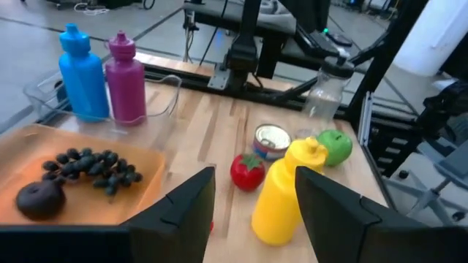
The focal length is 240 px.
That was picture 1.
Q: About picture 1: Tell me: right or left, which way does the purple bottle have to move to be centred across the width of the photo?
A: right
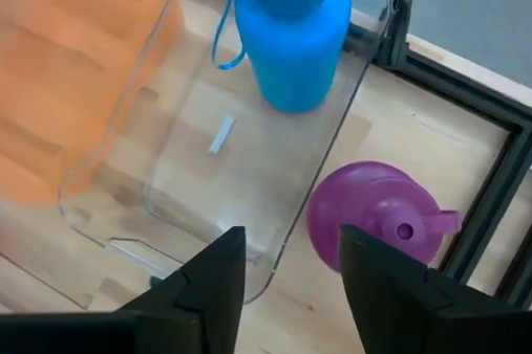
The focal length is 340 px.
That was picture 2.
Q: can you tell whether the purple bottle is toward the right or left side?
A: right
